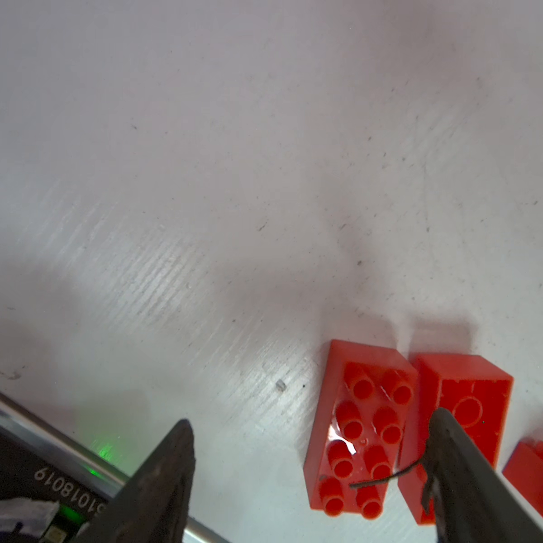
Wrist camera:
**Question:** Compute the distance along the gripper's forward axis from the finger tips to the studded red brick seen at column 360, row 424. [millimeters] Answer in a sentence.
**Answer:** I'd say 17 mm.

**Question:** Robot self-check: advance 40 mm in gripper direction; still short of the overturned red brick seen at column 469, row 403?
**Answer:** nope

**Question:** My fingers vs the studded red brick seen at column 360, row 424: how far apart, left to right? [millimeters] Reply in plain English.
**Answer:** For the studded red brick seen at column 360, row 424: 30 mm right.

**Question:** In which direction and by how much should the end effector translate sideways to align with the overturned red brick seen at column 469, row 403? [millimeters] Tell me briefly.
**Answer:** Around 75 mm right.

